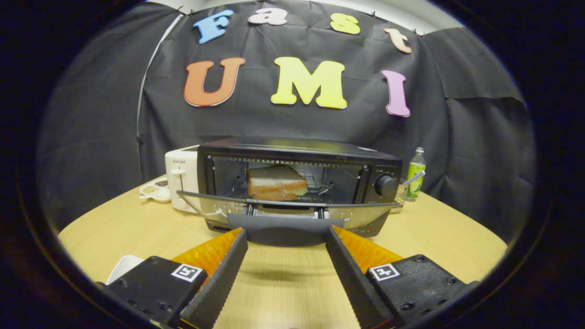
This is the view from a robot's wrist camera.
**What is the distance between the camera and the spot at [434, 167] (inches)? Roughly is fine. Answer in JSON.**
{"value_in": 29}

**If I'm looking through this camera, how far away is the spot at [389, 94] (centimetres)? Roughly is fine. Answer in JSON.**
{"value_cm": 70}

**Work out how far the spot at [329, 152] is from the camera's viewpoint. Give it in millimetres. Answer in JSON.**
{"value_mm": 240}

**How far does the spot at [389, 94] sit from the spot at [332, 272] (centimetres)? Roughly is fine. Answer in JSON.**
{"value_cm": 89}

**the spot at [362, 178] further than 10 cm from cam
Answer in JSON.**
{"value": true}

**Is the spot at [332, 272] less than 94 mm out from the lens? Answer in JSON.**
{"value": false}

